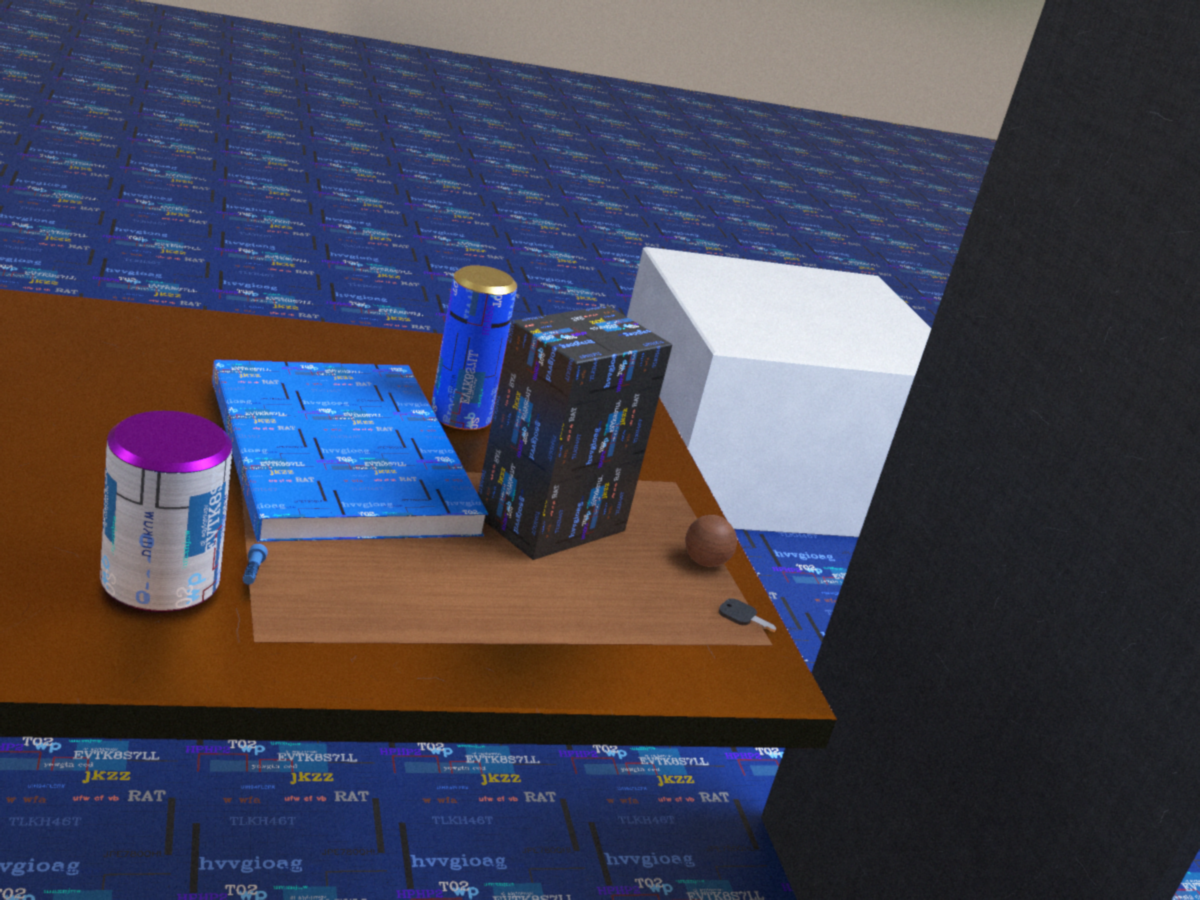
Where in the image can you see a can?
(164, 510)

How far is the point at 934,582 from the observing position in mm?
1429

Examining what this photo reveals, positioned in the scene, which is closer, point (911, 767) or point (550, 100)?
point (911, 767)

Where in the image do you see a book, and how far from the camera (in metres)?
(342,453), 1.052 metres

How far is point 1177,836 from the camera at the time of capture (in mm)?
1061

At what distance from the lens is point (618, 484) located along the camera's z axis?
104.0 centimetres

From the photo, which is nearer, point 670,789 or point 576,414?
point 576,414

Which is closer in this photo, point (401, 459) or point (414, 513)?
point (414, 513)

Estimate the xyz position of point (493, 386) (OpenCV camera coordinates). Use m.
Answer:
(-0.090, -0.054, 1.159)

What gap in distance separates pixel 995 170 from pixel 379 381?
0.660 meters

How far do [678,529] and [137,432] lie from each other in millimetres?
438

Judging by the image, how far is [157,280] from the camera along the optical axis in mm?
2877

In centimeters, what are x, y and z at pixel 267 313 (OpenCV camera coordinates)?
(-69.2, -28.4, 284.7)

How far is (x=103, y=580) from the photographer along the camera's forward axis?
870mm

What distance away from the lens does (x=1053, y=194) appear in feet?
4.199

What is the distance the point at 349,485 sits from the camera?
3.323 feet

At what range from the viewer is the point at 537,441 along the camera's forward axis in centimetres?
98.3

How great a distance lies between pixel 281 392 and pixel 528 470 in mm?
250

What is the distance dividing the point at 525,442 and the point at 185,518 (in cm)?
25.7
